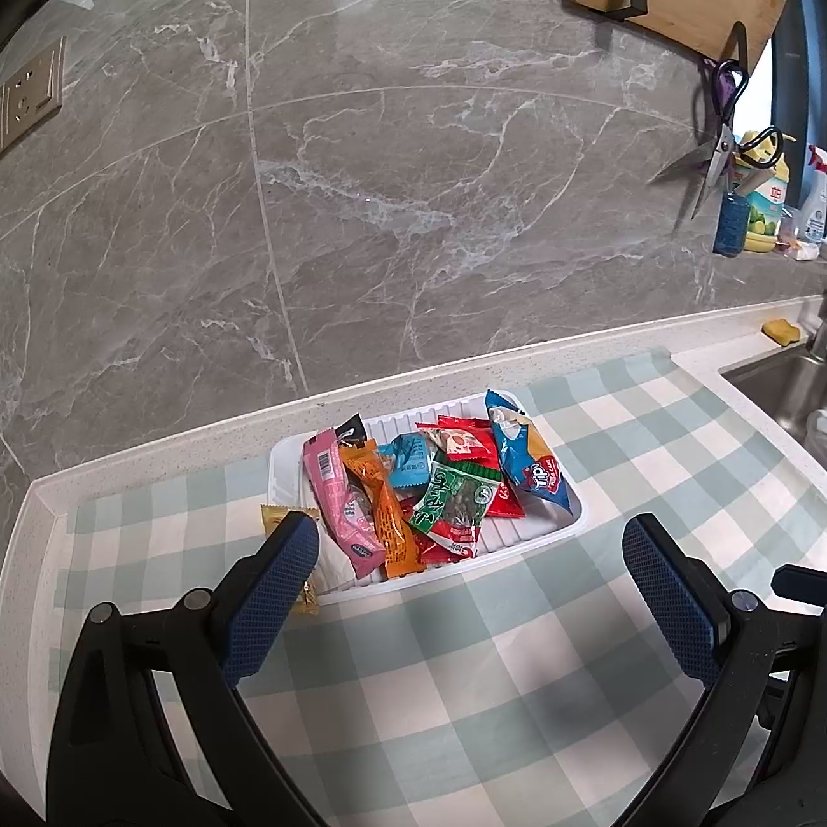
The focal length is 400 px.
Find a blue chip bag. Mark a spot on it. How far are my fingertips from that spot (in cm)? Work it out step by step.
Where the fingertips would meet: pixel (470, 511), depth ≈ 13.1 cm
Blue chip bag: pixel (527, 458), depth ≈ 37.3 cm
Forward = object depth - fingertip depth = 37.3 - 13.1 = 24.2 cm
Right of the fingertips ≈ 5.3 cm
Down from the fingertips ≈ 1.3 cm
Total distance = √(forward² + right² + down²) = √(24.2² + 5.3² + 1.3²) = 24.8 cm
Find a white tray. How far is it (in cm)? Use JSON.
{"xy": [533, 538], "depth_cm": 37.2}
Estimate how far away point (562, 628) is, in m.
0.275
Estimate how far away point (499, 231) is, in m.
0.423
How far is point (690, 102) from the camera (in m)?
0.394
